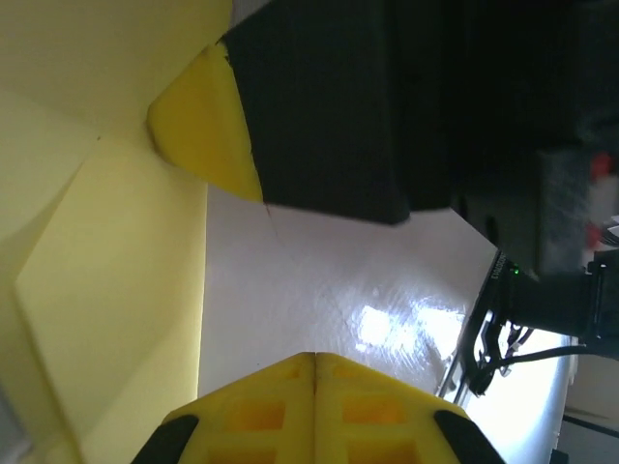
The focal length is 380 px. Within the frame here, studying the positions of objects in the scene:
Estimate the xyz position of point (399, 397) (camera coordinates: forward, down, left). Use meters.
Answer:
(0.069, 0.031, -0.016)

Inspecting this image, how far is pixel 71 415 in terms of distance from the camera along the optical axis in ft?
0.309

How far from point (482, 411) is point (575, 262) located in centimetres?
34.5

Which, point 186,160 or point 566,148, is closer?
point 566,148

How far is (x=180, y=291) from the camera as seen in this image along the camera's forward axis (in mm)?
115

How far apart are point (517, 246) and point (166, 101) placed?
83 mm

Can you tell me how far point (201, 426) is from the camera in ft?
0.201

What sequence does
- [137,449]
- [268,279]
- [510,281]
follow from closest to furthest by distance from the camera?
[137,449]
[268,279]
[510,281]

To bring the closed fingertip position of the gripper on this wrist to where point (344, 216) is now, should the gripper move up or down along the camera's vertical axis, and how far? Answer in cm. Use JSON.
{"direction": "up", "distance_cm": 3.8}

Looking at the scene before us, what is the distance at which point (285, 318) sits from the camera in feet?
0.492

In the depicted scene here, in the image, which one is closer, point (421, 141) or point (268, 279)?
point (421, 141)

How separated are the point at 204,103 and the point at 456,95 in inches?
2.09

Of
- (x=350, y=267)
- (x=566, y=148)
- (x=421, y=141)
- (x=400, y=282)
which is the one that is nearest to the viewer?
(x=566, y=148)

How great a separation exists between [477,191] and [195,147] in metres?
0.065

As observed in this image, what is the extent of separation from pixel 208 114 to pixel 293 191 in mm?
25

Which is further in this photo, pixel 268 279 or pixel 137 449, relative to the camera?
pixel 268 279

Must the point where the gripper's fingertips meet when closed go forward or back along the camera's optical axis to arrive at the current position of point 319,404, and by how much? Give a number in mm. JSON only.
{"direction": "back", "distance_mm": 26}

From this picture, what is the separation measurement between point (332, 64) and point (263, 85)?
0.047 ft

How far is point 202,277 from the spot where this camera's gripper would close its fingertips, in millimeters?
49

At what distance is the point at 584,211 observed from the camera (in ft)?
0.206

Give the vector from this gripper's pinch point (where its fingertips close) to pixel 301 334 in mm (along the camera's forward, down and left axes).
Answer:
(64, 8, 5)

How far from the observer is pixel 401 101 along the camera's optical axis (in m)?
0.078

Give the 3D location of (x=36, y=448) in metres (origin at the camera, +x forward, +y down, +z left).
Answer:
(0.089, 0.051, 0.065)

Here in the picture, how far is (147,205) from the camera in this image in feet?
0.349

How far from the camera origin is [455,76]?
3.02 inches

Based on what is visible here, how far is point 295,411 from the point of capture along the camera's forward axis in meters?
0.066

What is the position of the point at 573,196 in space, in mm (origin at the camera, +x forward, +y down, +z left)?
(61, -6, -43)
